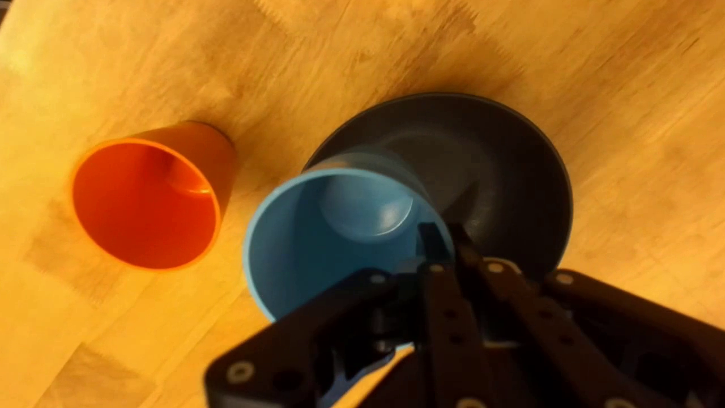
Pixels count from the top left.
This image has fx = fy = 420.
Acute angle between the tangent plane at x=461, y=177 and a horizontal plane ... 5 degrees
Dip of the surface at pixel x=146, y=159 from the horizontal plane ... 82 degrees
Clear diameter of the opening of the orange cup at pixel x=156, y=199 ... 0.072 m
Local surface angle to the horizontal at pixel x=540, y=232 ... 69 degrees
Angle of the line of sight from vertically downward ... 24 degrees
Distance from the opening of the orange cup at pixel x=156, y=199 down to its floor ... 0.083 m
